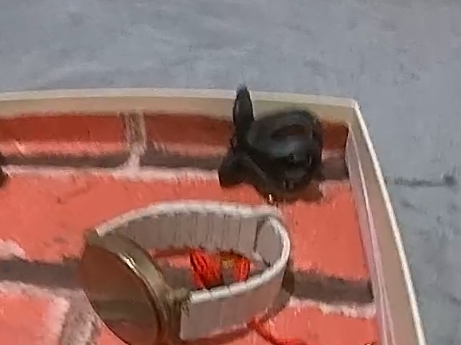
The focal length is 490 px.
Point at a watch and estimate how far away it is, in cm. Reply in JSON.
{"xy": [155, 315], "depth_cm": 16.1}
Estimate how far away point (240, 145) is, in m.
0.23
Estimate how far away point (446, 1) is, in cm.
49.4
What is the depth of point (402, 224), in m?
0.23
